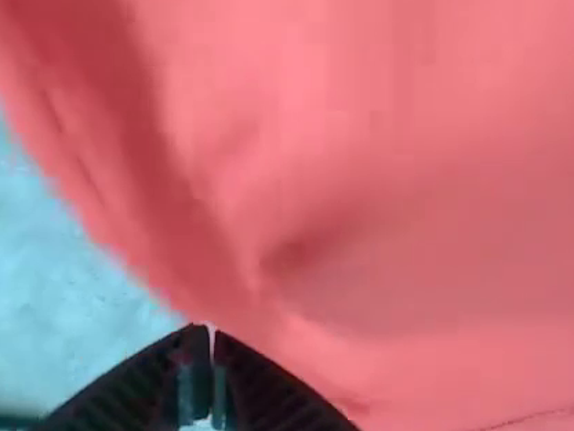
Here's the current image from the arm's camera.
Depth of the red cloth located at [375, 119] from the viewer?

10.7 centimeters, roughly.

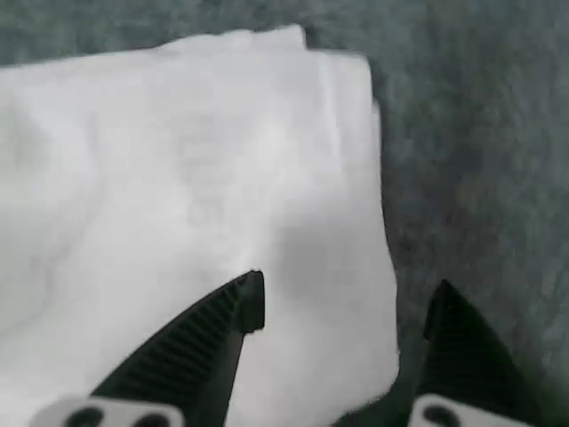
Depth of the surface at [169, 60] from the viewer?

15.0 centimeters, roughly.

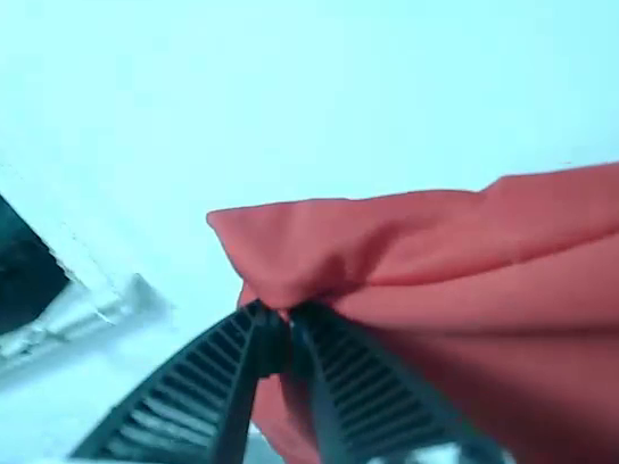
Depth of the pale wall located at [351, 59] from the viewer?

38.7 centimeters, roughly.

